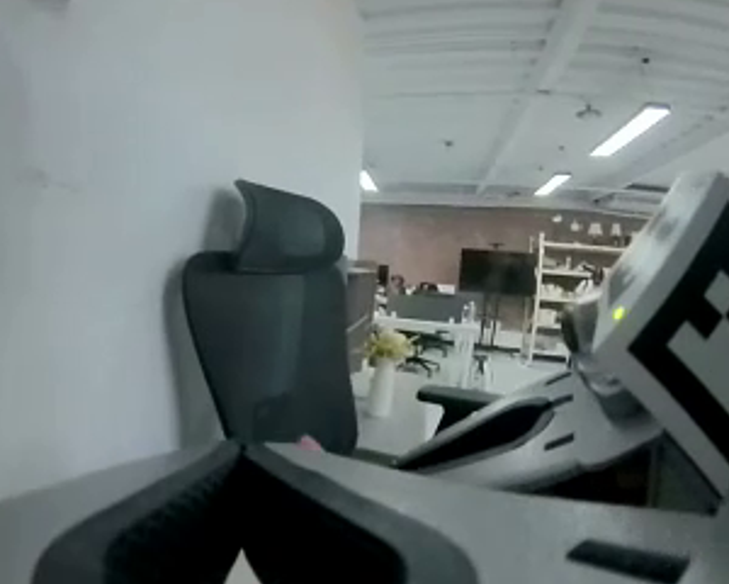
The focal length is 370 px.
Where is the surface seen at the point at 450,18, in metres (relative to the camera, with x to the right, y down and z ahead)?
(0.728, -1.889, 2.292)

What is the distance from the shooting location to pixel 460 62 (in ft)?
9.54

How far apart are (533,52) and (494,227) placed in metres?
3.77

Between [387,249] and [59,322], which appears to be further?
[387,249]

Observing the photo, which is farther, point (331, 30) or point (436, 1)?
point (436, 1)

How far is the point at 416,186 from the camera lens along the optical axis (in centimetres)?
613.5

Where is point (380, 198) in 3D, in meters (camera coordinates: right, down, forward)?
(0.304, -1.572, 6.212)

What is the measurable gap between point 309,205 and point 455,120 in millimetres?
3799

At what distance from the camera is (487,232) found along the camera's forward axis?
626.6 centimetres

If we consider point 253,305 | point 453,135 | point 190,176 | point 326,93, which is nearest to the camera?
point 190,176

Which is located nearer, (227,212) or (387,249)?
(227,212)

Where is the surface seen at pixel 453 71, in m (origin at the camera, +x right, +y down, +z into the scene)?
(0.890, -1.925, 3.069)

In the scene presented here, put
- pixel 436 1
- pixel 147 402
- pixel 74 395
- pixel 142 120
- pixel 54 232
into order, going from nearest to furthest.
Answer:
pixel 54 232 < pixel 74 395 < pixel 142 120 < pixel 147 402 < pixel 436 1

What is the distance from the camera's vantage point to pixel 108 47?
32.5cm

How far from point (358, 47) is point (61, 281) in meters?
2.39

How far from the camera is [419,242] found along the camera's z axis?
6.25 metres

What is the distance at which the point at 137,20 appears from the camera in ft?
1.20

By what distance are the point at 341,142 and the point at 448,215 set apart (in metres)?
4.80

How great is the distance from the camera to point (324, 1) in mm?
1361

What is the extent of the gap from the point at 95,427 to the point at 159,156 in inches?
16.04

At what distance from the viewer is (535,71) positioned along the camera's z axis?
112.23 inches

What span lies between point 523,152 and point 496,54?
2.07m

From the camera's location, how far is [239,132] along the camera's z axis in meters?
0.70
